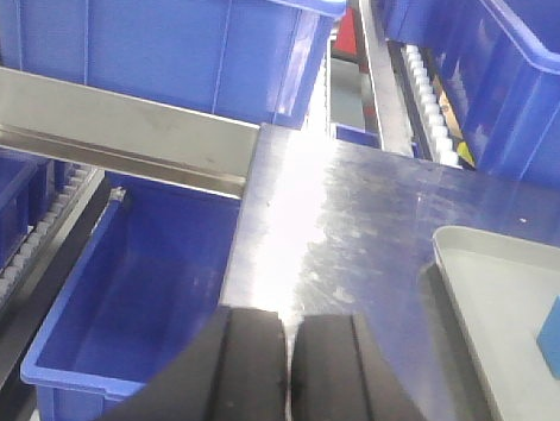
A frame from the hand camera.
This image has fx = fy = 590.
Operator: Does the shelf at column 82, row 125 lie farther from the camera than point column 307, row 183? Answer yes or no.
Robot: yes
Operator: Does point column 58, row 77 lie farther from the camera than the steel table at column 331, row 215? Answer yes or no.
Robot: yes
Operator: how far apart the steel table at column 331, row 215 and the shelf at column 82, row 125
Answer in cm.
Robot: 30.9
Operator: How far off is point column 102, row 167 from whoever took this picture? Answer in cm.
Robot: 64.7
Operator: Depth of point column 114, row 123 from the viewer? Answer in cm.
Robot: 60.7
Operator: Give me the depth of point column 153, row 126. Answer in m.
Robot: 0.606
